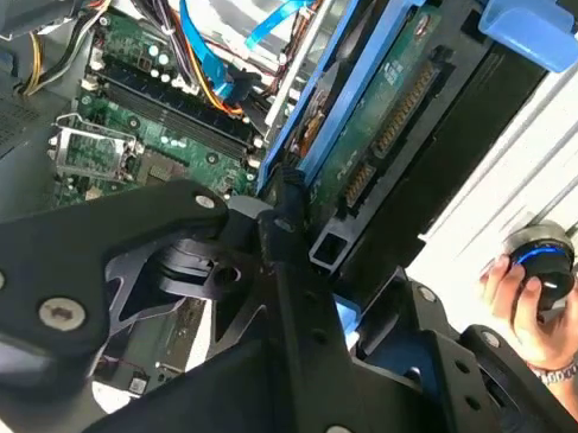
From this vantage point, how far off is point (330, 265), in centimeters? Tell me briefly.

The range from the camera to point (330, 265) is 12.4 cm.

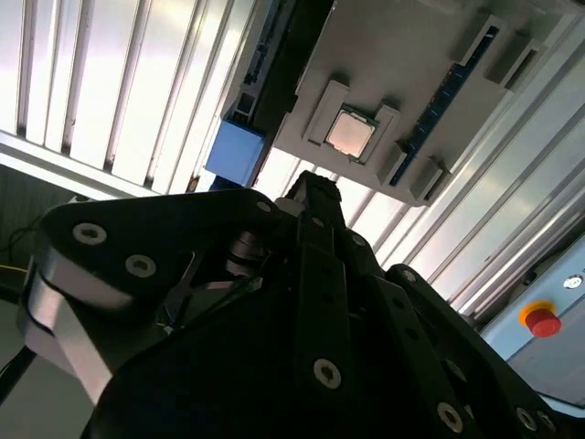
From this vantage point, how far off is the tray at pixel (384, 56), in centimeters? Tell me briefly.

The range from the camera to the tray at pixel (384, 56) is 28.0 cm.

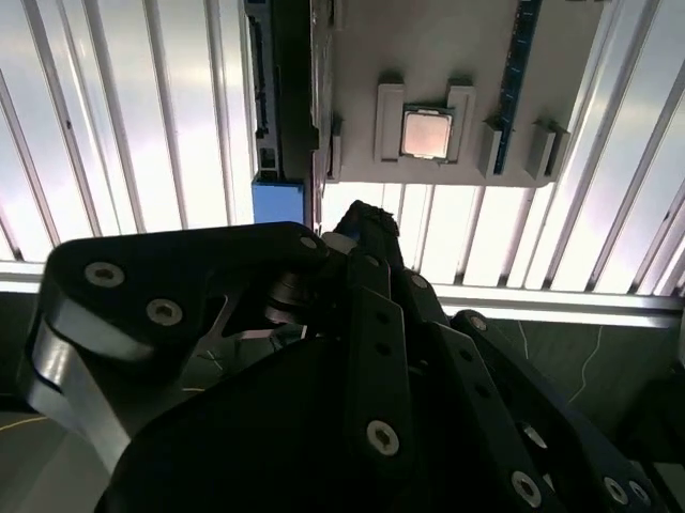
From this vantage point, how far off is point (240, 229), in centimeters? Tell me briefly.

The range from the camera to point (240, 229) is 10.3 cm.

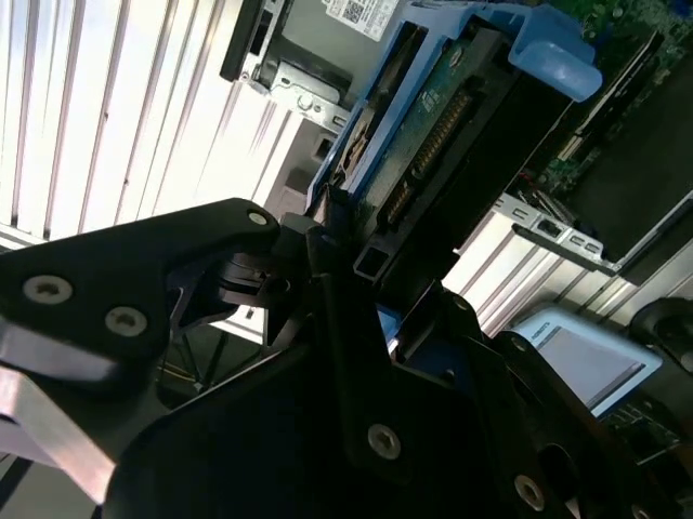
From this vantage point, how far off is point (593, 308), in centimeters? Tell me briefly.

The range from the camera to point (593, 308) is 58.4 cm.

